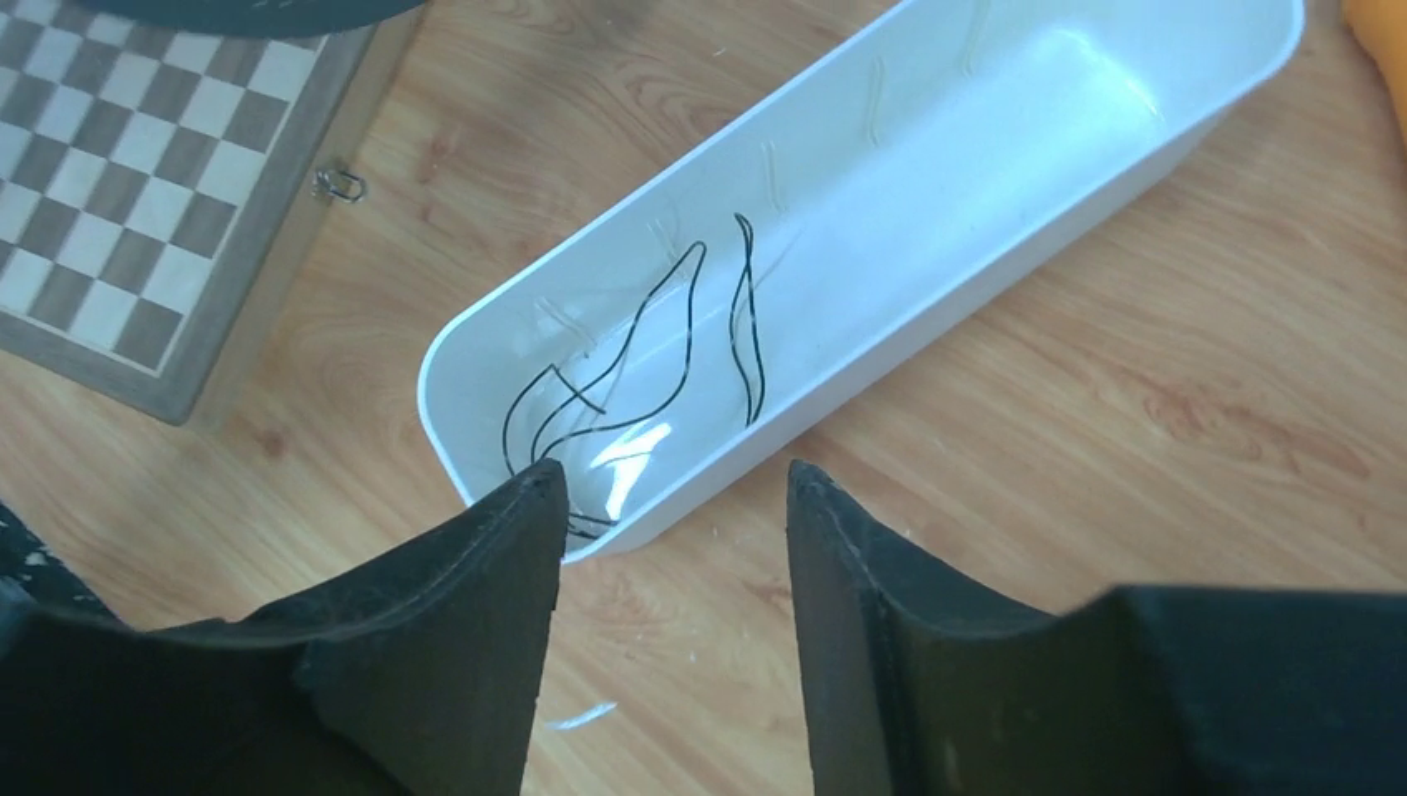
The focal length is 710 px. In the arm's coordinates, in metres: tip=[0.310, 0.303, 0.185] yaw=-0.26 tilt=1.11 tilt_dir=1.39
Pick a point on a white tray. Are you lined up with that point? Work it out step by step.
White tray: at (999, 115)
Going straight down, the gripper lands at: (747, 522)
Gap right in the picture ~ 0.121 m
Gap up in the picture ~ 0.183 m
Picture right, in the arm's axes = (cos(yaw), sin(yaw)) = (cos(-0.26), sin(-0.26)) = (0.966, -0.257)
Picture up, in the arm's axes = (-sin(yaw), cos(yaw)) = (0.257, 0.966)
Move = gap right * picture right + gap up * picture up = 0.121 * (0.966, -0.257) + 0.183 * (0.257, 0.966) = (0.164, 0.146) m
New position = tip + move = (0.310, 0.303) + (0.164, 0.146) = (0.474, 0.449) m
Distance to move = sqrt(0.164**2 + 0.146**2) = 0.220 m
Lined up (within 0.02 m)? 0.220 >= 0.02, so no
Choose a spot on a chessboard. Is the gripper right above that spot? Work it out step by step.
Chessboard: at (163, 123)
Going straight down, the gripper lands at: (747, 522)
Gap right in the picture ~ -0.308 m
Gap up in the picture ~ 0.212 m
Picture right, in the arm's axes = (cos(yaw), sin(yaw)) = (cos(-0.26), sin(-0.26)) = (0.966, -0.257)
Picture up, in the arm's axes = (-sin(yaw), cos(yaw)) = (0.257, 0.966)
Move = gap right * picture right + gap up * picture up = -0.308 * (0.966, -0.257) + 0.212 * (0.257, 0.966) = (-0.243, 0.284) m
New position = tip + move = (0.310, 0.303) + (-0.243, 0.284) = (0.067, 0.587) m
Distance to move = sqrt((-0.243)**2 + 0.284**2) = 0.374 m
Lined up (within 0.02 m)? 0.374 >= 0.02, so no
